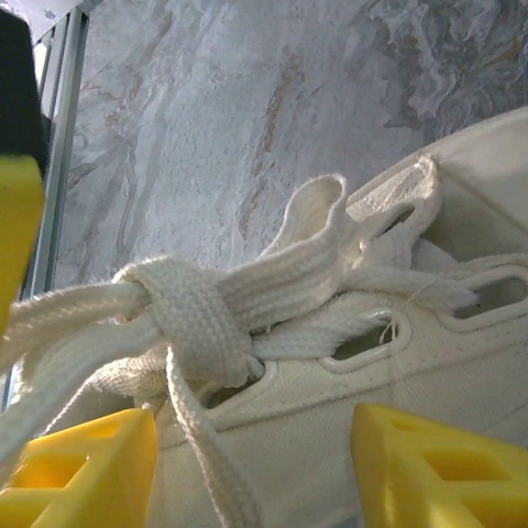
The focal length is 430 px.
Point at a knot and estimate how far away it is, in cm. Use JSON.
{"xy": [211, 349], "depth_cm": 9.4}
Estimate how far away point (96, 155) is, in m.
0.360
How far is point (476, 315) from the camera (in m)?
0.104
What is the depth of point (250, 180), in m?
0.244
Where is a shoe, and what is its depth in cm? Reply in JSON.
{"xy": [435, 294], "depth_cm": 10.4}
